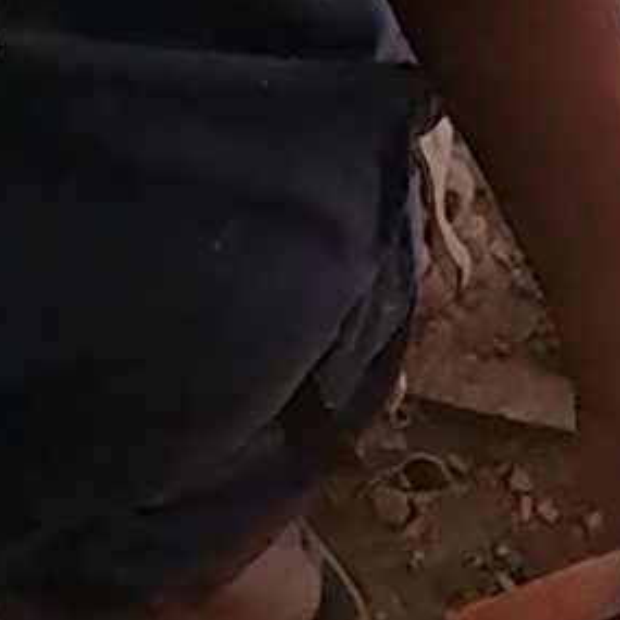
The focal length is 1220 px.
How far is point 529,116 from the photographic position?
42.0 cm

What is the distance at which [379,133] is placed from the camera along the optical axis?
441 millimetres

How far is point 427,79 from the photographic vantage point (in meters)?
0.445

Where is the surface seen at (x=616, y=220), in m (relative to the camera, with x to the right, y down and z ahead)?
(0.105, -0.031, 0.410)

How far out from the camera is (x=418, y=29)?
0.439 m

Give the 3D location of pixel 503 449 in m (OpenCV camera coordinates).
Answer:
(0.072, 0.052, 0.450)

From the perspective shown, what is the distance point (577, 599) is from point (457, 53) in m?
0.200

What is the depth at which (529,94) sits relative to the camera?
16.41 inches

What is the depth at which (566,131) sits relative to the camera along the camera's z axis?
41.3 centimetres

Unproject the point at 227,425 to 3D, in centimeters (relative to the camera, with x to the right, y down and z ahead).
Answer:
(-2.8, 4.0, 42.9)

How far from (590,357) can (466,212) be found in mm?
71

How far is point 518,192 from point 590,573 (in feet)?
0.454

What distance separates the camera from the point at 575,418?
436 millimetres

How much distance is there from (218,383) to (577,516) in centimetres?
13.7

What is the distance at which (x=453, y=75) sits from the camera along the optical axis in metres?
0.435

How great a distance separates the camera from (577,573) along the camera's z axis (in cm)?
43.2

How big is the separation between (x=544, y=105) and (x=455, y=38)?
0.134ft

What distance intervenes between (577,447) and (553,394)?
0.021 metres
